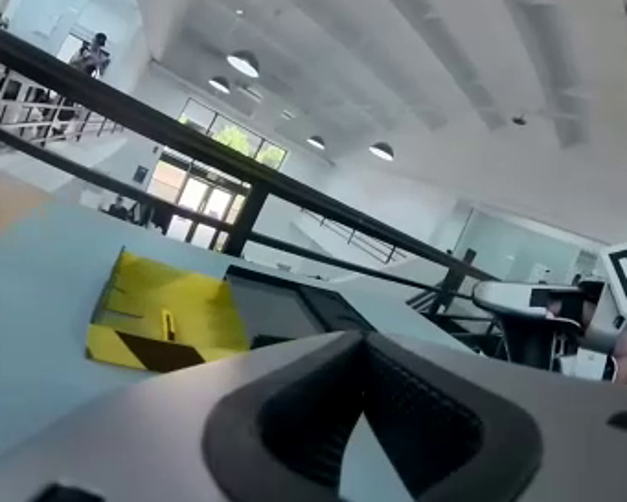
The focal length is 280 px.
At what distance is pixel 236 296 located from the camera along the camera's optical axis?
0.477 meters

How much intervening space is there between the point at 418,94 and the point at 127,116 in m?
5.729

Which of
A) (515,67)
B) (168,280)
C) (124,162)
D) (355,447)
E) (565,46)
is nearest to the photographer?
(355,447)

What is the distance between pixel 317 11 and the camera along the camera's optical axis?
3721mm

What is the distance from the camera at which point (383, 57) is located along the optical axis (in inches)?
167.94

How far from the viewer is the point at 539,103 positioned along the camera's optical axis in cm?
318.9

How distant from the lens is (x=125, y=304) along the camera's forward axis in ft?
1.260

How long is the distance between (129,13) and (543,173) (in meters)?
8.281

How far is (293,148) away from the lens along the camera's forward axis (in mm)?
7884

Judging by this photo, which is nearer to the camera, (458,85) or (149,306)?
(149,306)

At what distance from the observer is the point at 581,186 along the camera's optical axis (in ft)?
12.219

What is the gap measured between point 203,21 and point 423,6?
475.5 cm

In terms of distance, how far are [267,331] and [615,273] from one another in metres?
0.431

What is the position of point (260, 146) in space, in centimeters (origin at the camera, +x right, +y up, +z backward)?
(-156.0, 289.5, -749.5)

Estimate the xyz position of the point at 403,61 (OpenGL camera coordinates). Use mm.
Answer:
(1549, 3409, -4112)

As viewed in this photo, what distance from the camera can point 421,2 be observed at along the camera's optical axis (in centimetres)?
270.4

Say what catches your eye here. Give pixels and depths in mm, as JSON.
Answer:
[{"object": "black box", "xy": [296, 304], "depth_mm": 543}, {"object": "yellow tray", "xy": [164, 322], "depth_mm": 391}]
